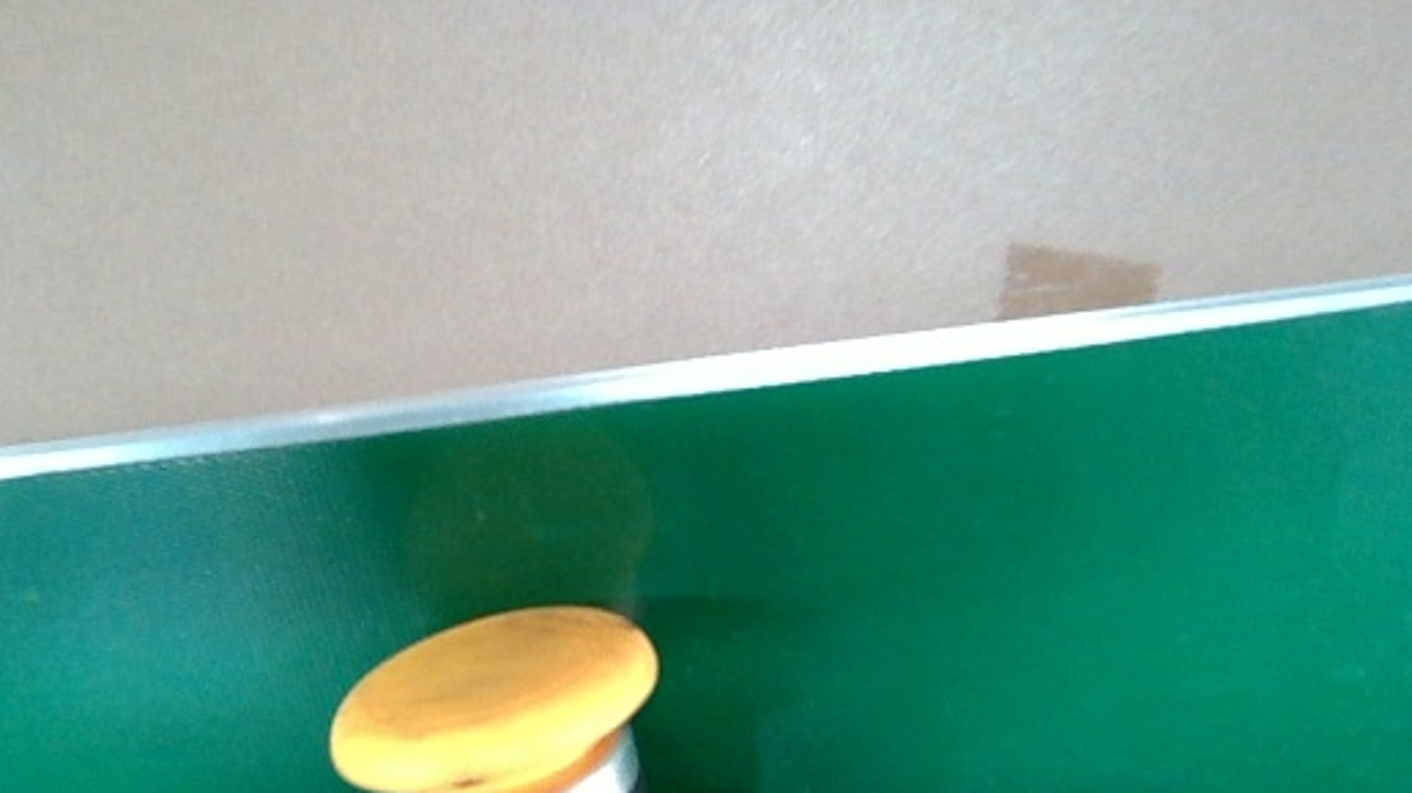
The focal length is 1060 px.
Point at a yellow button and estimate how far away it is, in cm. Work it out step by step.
Position in the image: (491, 715)
Edge pixels: (331, 755), (655, 674)
Size in the image = √((655 − 331)² + (755 − 674)²) = 334 px
True size ≈ 3.9 cm
Depth = focal length × true size / size in the image = 1060 × 3.9 / 334 = 12.4 cm
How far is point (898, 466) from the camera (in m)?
0.137
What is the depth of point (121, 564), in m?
0.140
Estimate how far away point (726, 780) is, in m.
0.145
